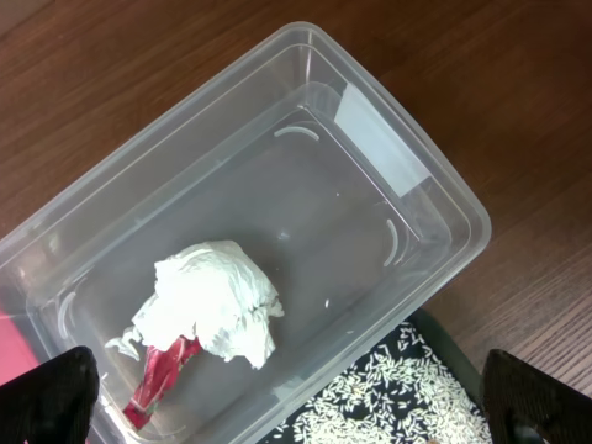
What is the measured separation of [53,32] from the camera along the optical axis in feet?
1.220

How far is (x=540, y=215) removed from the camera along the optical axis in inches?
13.40

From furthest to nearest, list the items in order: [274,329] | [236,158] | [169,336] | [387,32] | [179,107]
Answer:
[387,32] > [236,158] > [274,329] > [169,336] > [179,107]

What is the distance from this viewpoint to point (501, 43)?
366 millimetres

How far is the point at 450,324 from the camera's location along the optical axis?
0.328m

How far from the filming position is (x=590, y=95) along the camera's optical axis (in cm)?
35.7

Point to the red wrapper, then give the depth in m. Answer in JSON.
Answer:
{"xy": [156, 378], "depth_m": 0.300}

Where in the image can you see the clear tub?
(416, 234)

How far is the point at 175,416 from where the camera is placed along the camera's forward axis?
31.6 cm

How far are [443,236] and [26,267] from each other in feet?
0.952

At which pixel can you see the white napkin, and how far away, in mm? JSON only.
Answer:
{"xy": [211, 302], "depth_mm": 289}

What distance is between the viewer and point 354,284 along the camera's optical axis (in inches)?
12.95

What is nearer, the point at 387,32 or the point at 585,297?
the point at 585,297

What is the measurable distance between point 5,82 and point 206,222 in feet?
0.779

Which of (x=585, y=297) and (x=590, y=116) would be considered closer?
(x=585, y=297)

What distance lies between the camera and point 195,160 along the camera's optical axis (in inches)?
12.93

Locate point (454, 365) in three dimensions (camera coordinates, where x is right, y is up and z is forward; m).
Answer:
(0.126, -0.114, 0.319)

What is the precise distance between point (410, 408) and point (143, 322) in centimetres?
21.6

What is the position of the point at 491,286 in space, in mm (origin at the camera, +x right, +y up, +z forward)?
(161, -53, 332)

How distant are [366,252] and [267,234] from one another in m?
0.084
